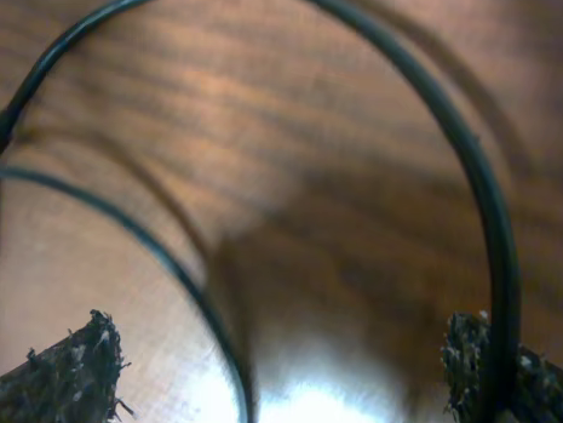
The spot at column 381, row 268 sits 4.2 inches from the camera.
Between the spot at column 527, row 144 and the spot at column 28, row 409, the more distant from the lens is the spot at column 527, row 144.
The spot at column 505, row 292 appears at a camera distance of 3.8 inches.
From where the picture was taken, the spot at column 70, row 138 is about 5.7 inches away.
